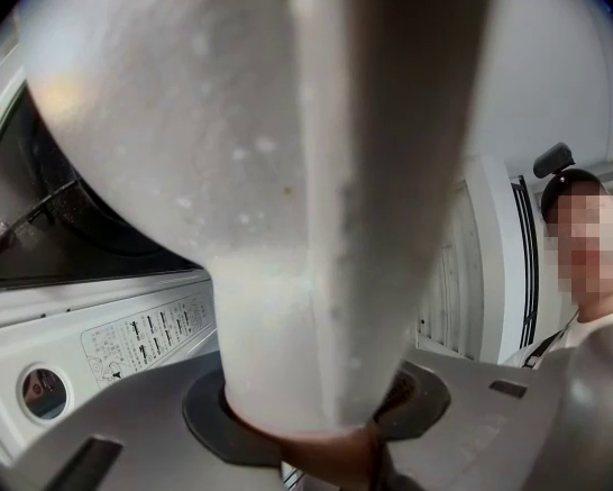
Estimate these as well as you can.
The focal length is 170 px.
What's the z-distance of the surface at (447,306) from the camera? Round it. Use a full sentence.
Relative to the camera, the surface at (447,306) sits at a depth of 5 feet.

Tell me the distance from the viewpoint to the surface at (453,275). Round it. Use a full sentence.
The range from the camera to the surface at (453,275) is 5 feet.

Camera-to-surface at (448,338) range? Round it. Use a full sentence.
In camera coordinates, the surface at (448,338) has a depth of 5 feet.

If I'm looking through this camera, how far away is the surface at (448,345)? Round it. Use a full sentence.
Looking through the camera, the surface at (448,345) is about 5 feet away.

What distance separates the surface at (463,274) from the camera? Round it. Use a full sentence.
The distance between the camera and the surface at (463,274) comes out to 4 feet.

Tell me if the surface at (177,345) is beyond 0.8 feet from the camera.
No

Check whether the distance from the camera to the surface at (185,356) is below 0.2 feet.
No

